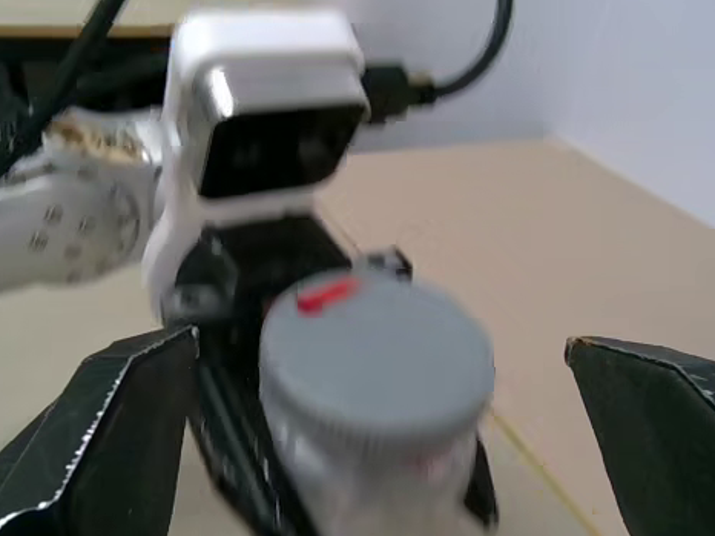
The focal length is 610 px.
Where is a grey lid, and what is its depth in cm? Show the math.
Position in the image: (385, 369)
Endpoints: (261, 362), (493, 362)
Span in pixels = 493 - 261 = 232 px
True span: about 4.7 cm
Distance from the camera = focal length * true span / span in pixels = 610 * 4.7 / 232 = 12.4 cm
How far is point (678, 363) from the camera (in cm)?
7.6
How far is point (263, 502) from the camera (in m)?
0.124
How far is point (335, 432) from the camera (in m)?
0.109
